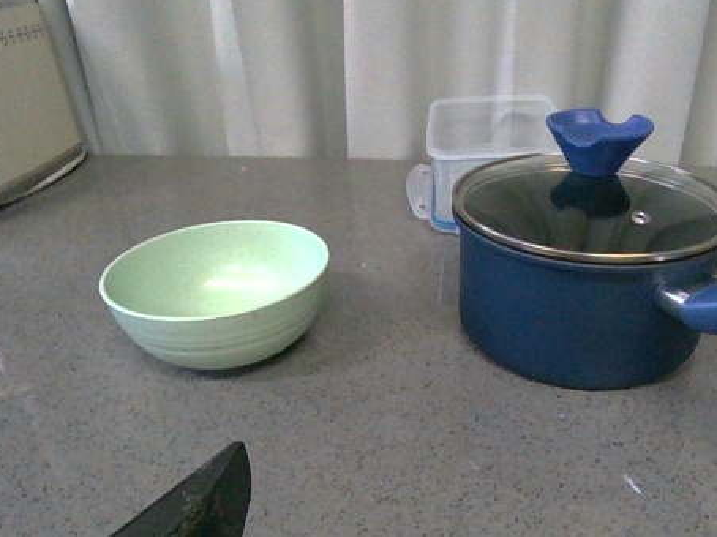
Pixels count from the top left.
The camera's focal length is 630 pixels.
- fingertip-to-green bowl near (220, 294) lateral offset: 16.7 centimetres to the left
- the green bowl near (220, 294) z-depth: 44.1 centimetres
